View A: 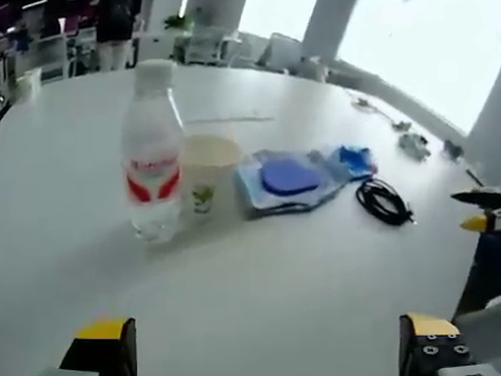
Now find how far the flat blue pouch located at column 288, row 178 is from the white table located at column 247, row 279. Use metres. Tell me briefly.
0.187 meters or so.
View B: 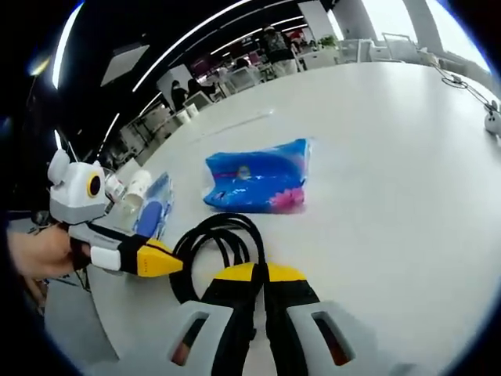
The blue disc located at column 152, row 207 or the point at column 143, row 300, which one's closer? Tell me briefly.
The point at column 143, row 300.
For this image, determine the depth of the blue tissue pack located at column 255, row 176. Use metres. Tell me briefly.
Approximately 0.197 meters.
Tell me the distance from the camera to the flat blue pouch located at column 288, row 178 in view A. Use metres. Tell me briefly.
About 0.375 meters.
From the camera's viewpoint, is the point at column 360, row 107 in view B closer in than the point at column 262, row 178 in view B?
no
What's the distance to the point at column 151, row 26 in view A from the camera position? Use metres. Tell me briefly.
4.196 meters, roughly.
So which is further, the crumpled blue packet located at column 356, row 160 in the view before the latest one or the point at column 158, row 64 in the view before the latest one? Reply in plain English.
Looks like the crumpled blue packet located at column 356, row 160 in the view before the latest one.
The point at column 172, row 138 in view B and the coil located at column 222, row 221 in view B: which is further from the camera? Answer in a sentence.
I think the point at column 172, row 138 in view B.
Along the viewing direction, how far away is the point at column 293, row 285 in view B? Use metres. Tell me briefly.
Approximately 0.077 meters.
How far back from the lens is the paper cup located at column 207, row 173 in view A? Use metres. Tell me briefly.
Depth: 0.244 meters.
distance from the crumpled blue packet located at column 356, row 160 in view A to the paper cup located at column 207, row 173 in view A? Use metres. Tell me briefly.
Somewhere around 0.372 meters.
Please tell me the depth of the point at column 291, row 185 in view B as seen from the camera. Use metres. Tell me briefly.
0.162 meters.
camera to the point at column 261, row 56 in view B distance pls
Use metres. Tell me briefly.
About 2.497 meters from the camera.
